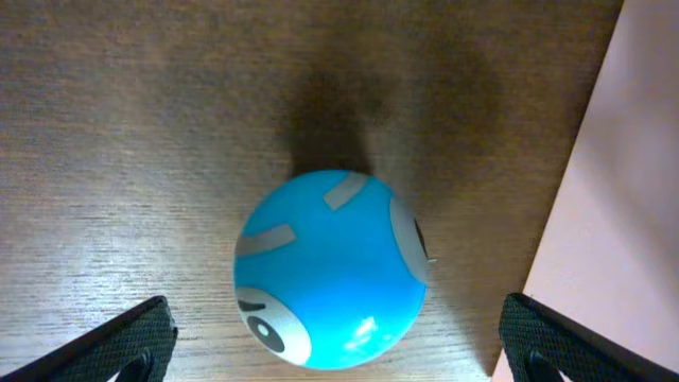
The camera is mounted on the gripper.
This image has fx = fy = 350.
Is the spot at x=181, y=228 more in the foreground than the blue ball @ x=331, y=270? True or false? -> False
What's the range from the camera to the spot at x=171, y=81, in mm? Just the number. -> 112
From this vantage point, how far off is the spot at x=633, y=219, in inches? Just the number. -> 3.9
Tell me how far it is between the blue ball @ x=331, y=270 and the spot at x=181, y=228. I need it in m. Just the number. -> 0.081
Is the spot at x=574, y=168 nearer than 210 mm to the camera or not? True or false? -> True
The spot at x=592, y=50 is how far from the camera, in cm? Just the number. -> 11.5
